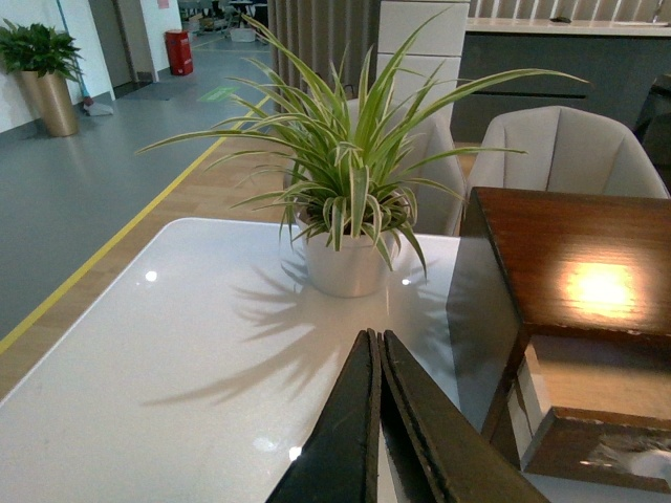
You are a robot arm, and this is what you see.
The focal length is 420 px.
How far does the camera sit from the spot at pixel <509, 423>? Tell me briefly.
Roughly 390 millimeters from the viewpoint.
Has the spot at pixel <332, 95> got more than 400 millimeters of space between it and the camera? (yes/no)
yes
Could you work out the distance between the spot at pixel <516, 320> and the spot at pixel <509, 423>? Answer in a sentence.
My estimate is 117 millimeters.
Find which of the spot at pixel <542, 332> and the spot at pixel <56, 412> lies farther from the camera. Answer in a sentence.
It would be the spot at pixel <56, 412>.
how far away is the spot at pixel <516, 320> from the camera in this shot
Answer in a sentence.
The depth is 340 millimeters.
Measure the spot at pixel <56, 412> to the spot at pixel <308, 349>, straight line. Tell me briefly.
approx 315 millimeters
I'd like the distance from the camera to the spot at pixel <364, 336>. Tell me briefly.
Somewhere near 93 millimeters.
